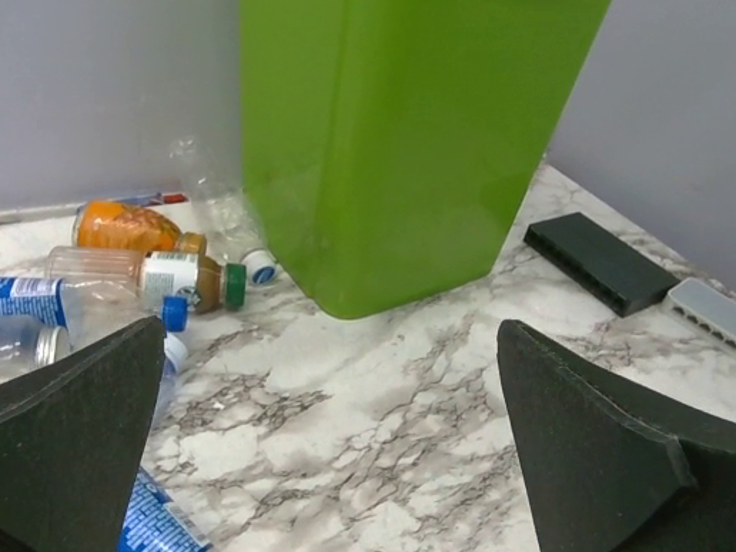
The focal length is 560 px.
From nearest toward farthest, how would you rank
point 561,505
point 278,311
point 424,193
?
1. point 561,505
2. point 424,193
3. point 278,311

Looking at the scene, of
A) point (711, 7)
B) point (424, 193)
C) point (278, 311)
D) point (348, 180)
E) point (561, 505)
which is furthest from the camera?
point (711, 7)

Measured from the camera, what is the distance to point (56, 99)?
1.846 feet

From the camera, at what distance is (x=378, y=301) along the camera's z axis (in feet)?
1.815

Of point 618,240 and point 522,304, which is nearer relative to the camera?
point 522,304

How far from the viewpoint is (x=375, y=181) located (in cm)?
45.0

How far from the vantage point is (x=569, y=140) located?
930 mm

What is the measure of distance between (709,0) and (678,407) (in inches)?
31.94

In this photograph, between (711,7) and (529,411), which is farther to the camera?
(711,7)

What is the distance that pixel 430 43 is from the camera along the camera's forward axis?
38.8 cm

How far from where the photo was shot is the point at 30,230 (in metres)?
0.577

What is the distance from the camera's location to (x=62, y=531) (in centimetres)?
9.7

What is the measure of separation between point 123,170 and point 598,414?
25.87 inches

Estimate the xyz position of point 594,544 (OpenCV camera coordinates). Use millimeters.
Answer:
(37, 44, 93)

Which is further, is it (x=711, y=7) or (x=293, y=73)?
(x=711, y=7)

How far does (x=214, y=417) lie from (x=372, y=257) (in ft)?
0.628

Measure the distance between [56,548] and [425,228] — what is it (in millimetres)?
450

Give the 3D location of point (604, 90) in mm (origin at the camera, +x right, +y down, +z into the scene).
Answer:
(363, -286, 856)

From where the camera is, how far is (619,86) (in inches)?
32.81

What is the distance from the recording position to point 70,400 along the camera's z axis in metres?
0.099

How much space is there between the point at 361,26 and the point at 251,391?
0.294 meters

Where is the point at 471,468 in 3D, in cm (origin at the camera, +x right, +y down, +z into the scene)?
(8.0, 15.0, 44.0)

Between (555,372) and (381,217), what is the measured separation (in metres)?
0.378
